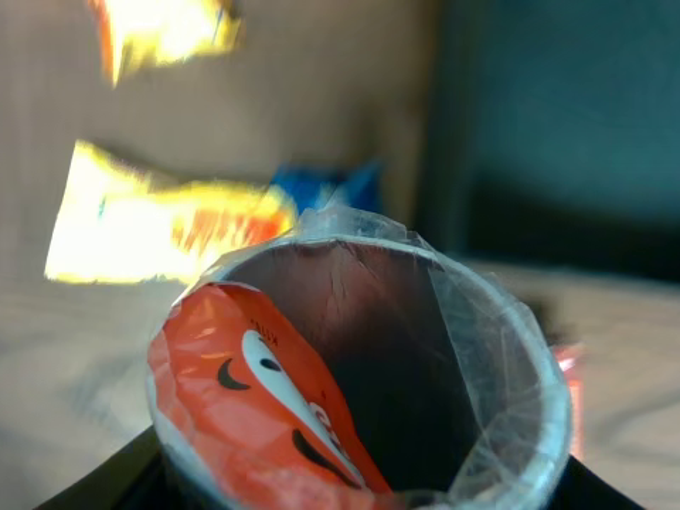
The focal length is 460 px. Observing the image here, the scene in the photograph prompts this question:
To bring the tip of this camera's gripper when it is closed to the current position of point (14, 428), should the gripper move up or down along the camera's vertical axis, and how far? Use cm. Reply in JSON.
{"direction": "down", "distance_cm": 6.6}

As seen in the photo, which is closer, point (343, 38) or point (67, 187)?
point (67, 187)

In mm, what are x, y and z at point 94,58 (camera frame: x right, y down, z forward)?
(-137, -109, 255)

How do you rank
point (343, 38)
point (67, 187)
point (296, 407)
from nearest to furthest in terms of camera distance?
point (296, 407) → point (67, 187) → point (343, 38)

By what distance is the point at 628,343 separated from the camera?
271mm

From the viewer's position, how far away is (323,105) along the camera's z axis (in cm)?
26.0

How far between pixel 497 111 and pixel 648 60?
0.093 meters

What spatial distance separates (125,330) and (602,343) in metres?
0.279

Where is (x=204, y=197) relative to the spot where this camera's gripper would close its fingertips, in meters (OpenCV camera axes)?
(-0.070, -0.064, 0.147)

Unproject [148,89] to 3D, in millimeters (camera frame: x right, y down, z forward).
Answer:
(-107, -92, 256)

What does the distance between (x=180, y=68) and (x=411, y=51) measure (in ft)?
0.427

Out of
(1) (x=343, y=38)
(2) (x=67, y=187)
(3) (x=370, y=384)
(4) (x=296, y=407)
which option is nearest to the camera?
(4) (x=296, y=407)

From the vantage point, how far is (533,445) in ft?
0.222

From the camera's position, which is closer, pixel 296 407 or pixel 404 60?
pixel 296 407

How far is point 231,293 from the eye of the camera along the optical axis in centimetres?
8.2

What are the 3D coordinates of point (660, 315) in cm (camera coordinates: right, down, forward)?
(19.1, 3.6, 27.1)

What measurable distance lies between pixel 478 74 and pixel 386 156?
0.070 metres

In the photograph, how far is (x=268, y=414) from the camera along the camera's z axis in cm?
6.2

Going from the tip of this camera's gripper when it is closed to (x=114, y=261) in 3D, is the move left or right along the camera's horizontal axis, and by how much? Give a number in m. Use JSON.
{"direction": "left", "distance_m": 0.116}

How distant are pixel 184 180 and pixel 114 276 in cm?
6.5

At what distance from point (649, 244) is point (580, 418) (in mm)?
111

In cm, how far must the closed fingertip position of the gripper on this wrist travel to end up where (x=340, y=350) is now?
1.8

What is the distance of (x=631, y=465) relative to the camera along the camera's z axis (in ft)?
0.902

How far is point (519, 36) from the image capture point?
26.0 cm

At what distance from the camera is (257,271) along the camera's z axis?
0.319ft

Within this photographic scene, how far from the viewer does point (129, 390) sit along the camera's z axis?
264mm
